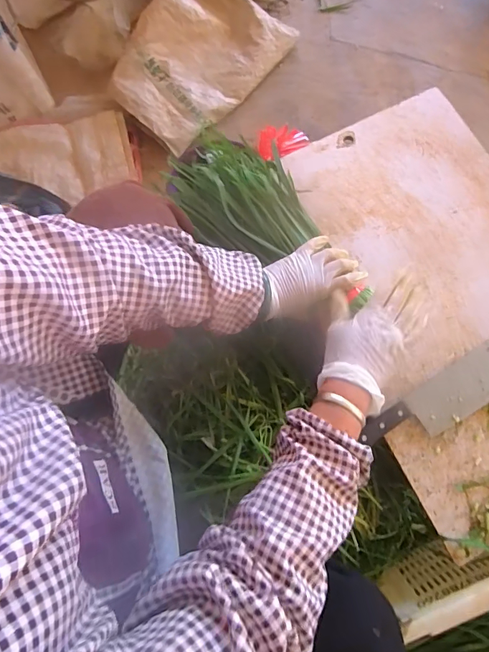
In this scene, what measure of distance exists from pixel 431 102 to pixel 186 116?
2.056 feet

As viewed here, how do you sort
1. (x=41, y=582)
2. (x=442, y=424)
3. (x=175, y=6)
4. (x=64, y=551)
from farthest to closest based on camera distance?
(x=175, y=6) > (x=442, y=424) > (x=64, y=551) > (x=41, y=582)

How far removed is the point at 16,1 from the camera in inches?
48.05

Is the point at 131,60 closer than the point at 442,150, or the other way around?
the point at 442,150

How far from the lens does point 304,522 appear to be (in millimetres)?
348

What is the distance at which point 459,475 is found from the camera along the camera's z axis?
0.55m

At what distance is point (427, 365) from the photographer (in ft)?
1.92

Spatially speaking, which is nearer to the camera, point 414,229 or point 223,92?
point 414,229

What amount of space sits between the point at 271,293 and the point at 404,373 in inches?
9.60

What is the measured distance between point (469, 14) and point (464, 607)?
1506 mm

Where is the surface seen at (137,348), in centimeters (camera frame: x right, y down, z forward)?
(-21.2, 4.3, 89.0)

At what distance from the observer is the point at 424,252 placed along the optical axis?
2.054 feet

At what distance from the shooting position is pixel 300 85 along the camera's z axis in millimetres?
1127

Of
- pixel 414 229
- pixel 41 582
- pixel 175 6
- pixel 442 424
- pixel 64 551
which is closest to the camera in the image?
pixel 41 582

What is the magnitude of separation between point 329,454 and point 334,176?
484 millimetres

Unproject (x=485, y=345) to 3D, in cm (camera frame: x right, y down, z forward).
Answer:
(37.4, 2.7, 57.6)

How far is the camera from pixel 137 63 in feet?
3.41

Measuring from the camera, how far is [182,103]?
105.1cm

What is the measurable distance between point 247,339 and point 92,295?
37.7 centimetres

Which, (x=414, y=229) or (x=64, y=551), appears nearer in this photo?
(x=64, y=551)

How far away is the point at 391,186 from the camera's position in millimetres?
659

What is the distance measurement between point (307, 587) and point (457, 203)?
604 millimetres

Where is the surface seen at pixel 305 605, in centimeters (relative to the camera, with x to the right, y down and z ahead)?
(5.2, 21.3, 31.9)
